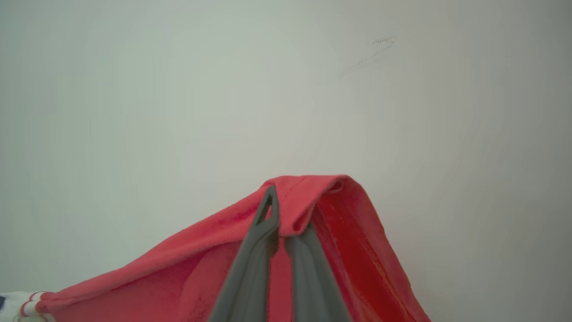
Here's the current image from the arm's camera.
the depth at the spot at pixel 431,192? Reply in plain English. Looking through the camera, the spot at pixel 431,192 is about 11.0 inches away.
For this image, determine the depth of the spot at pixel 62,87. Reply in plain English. The spot at pixel 62,87 appears at a camera distance of 20.0 inches.
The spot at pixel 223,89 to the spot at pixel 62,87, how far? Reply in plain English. The direct distance between the spot at pixel 223,89 and the spot at pixel 62,87 works out to 18.3 inches.
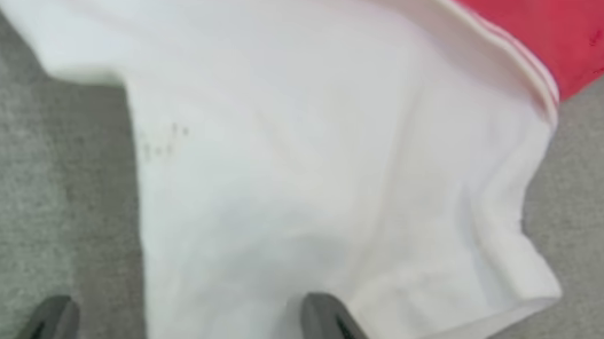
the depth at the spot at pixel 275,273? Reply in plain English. Looking through the camera, the spot at pixel 275,273 is about 4.0 inches away.
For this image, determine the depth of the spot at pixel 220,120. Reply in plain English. The spot at pixel 220,120 appears at a camera distance of 3.9 inches.
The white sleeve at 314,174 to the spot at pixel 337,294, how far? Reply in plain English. The direct distance between the white sleeve at 314,174 and the spot at pixel 337,294 works out to 1.0 inches.
